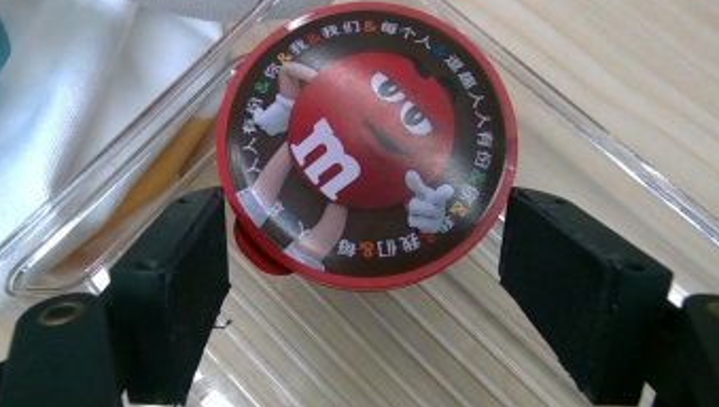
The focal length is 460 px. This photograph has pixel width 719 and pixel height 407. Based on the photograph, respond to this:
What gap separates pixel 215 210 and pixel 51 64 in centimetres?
8.0

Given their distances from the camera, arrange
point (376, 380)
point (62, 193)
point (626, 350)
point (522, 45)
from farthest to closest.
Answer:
point (522, 45) > point (376, 380) > point (62, 193) > point (626, 350)

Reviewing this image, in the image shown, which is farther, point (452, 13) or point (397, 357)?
point (452, 13)

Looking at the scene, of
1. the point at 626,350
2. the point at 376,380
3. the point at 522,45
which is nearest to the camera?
the point at 626,350

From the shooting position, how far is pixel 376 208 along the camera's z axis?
0.078m

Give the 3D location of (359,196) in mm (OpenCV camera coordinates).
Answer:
(0, -1, 78)

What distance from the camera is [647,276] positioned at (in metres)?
0.069

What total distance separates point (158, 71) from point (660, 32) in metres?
0.196

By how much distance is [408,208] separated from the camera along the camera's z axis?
7.8 cm

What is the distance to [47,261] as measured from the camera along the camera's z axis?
0.116m

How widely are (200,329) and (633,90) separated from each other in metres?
0.187

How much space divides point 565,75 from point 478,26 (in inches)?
1.57

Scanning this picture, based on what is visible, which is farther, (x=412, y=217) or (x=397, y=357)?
(x=397, y=357)

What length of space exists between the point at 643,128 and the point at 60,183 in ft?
0.665

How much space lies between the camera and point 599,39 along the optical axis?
0.631 feet

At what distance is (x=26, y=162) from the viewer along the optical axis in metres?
0.113

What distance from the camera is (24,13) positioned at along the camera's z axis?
11.3 centimetres

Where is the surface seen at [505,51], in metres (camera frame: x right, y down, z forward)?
(0.059, -0.062, 0.190)

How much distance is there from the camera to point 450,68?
8.2cm

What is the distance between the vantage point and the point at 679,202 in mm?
180

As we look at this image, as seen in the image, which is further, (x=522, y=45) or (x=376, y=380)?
(x=522, y=45)

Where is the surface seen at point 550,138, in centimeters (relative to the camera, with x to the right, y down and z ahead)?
(7.4, -2.5, 18.4)

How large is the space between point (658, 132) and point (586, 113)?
2.8cm
